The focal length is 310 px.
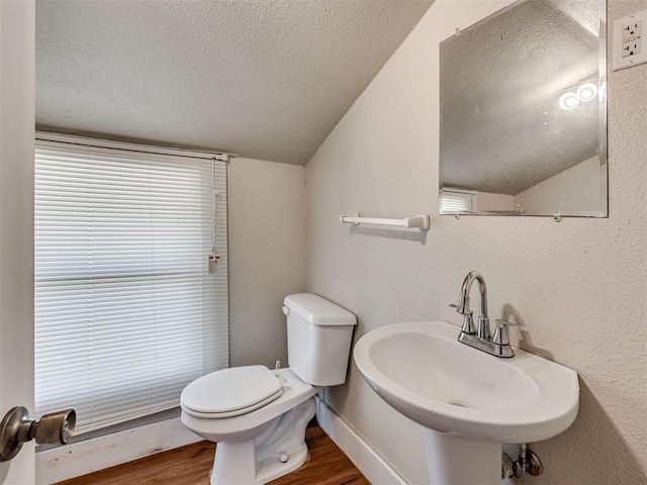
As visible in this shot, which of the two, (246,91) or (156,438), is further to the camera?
(156,438)

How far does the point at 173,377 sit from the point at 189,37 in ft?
5.50

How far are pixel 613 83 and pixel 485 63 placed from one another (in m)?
0.38

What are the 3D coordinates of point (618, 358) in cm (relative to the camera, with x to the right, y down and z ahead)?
(66, 26, 70)

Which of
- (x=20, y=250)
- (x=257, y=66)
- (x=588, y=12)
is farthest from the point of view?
(x=257, y=66)

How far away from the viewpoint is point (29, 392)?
489mm

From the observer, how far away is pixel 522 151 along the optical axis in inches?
35.9

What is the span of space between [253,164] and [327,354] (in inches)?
48.3

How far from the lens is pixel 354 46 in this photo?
49.7 inches

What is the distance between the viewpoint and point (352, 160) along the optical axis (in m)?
1.61

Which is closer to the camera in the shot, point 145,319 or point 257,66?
point 257,66

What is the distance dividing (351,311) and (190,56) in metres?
1.35

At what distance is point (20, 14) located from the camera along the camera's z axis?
0.47 meters

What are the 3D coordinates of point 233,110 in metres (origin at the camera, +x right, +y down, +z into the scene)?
(-0.45, -0.65, 1.54)

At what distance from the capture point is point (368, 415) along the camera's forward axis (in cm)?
150

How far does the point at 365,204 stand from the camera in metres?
1.52

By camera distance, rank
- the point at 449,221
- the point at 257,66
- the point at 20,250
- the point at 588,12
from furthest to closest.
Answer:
the point at 257,66
the point at 449,221
the point at 588,12
the point at 20,250

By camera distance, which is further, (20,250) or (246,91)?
(246,91)

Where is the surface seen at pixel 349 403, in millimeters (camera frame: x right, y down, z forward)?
(137, 857, 1660)

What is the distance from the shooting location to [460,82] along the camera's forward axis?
41.8 inches

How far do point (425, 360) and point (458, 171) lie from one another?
0.65m

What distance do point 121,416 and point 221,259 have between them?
3.14ft

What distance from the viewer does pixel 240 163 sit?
195cm
